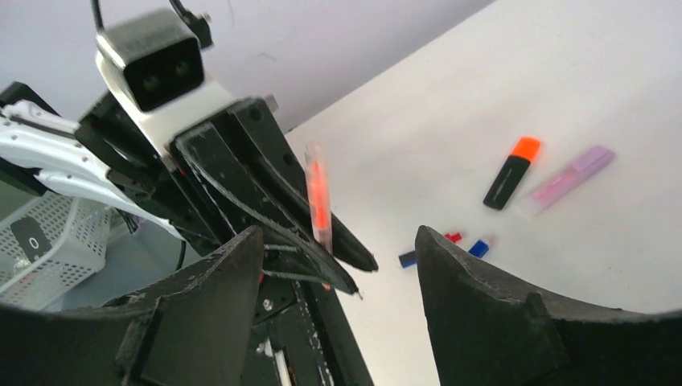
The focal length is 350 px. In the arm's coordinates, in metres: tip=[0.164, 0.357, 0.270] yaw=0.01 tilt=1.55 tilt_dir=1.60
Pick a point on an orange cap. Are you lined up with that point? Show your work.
Orange cap: pixel (527, 148)
Where the gripper would land if it went straight down: (456, 357)
Gap right in the image: about 0.131 m
Gap up in the image: about 0.226 m
Image right, in the arm's axes = (cos(yaw), sin(yaw)) = (cos(0.01), sin(0.01)) = (1.000, 0.010)
Image up, in the arm's axes = (-sin(yaw), cos(yaw)) = (-0.010, 1.000)
Move = gap right * image right + gap up * image up = 0.131 * (1.000, 0.010) + 0.226 * (-0.010, 1.000) = (0.129, 0.227) m
Target = tip + move = (0.164, 0.357) + (0.129, 0.227) = (0.293, 0.584) m
Distance to move = sqrt(0.129^2 + 0.227^2) = 0.261 m
Lined up (within 0.02 m)? 0.261 >= 0.02, so no
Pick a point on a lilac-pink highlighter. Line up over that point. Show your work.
Lilac-pink highlighter: pixel (595, 158)
Where the gripper would land if it went straight down: (456, 357)
Gap right in the image: about 0.192 m
Gap up in the image: about 0.188 m
Image right, in the arm's axes = (cos(yaw), sin(yaw)) = (cos(0.01), sin(0.01)) = (1.000, 0.010)
Image up, in the arm's axes = (-sin(yaw), cos(yaw)) = (-0.010, 1.000)
Move = gap right * image right + gap up * image up = 0.192 * (1.000, 0.010) + 0.188 * (-0.010, 1.000) = (0.190, 0.190) m
Target = tip + move = (0.164, 0.357) + (0.190, 0.190) = (0.354, 0.547) m
Distance to move = sqrt(0.190^2 + 0.190^2) = 0.269 m
Lined up already (within 0.02 m)? 0.269 >= 0.02, so no
